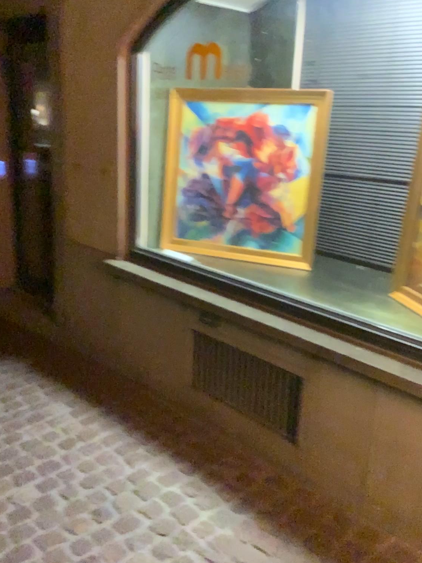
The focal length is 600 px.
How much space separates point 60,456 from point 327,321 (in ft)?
4.36

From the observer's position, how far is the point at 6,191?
4486mm

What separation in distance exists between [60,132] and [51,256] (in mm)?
1365

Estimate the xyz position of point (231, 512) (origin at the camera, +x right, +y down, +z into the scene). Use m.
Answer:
(0.08, 0.89, 2.37)

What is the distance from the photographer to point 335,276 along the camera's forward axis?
3.05 m

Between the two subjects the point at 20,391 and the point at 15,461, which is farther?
the point at 20,391

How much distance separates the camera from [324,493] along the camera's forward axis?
97.0 inches

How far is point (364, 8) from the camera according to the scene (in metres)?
3.04

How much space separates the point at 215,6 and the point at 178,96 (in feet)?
2.45

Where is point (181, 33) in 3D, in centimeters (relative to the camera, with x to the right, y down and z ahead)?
(-16, -136, 327)

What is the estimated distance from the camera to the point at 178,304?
3006mm

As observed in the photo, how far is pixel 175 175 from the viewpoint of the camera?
3402 mm

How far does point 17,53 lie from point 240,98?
2301 mm

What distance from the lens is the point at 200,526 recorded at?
7.51 feet

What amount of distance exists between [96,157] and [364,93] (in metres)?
1.50

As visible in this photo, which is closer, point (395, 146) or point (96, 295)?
point (395, 146)

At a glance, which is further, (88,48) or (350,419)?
(88,48)

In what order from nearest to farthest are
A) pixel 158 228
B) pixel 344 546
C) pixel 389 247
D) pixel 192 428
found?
pixel 344 546
pixel 192 428
pixel 389 247
pixel 158 228

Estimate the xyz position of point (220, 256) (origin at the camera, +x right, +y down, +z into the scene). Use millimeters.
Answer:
(53, -139, 3352)

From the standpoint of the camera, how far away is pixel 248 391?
2809mm

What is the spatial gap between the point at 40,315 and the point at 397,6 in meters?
3.02

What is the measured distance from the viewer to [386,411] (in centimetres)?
220

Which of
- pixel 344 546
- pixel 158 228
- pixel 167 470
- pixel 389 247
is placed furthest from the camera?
pixel 158 228
